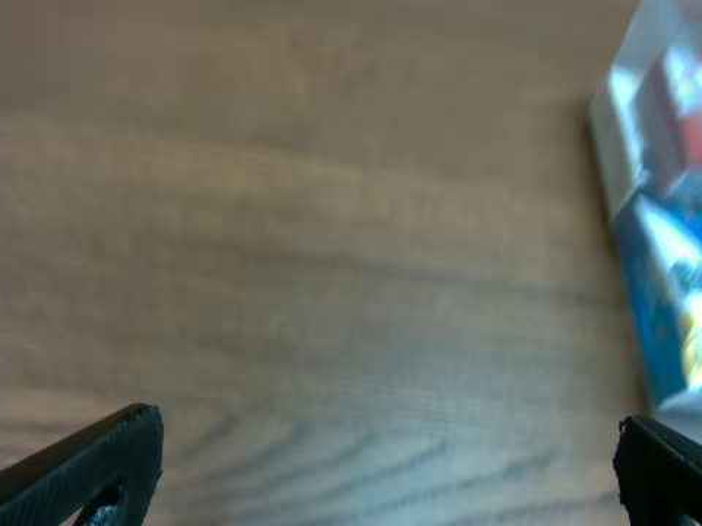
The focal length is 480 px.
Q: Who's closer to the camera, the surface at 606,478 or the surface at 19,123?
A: the surface at 606,478
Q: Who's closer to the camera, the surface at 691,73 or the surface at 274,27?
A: the surface at 691,73
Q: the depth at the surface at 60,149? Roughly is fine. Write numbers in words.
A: twenty-nine centimetres
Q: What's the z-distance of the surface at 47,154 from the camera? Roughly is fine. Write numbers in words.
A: twenty-nine centimetres
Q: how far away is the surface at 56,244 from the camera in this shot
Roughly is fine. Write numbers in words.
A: twenty-five centimetres
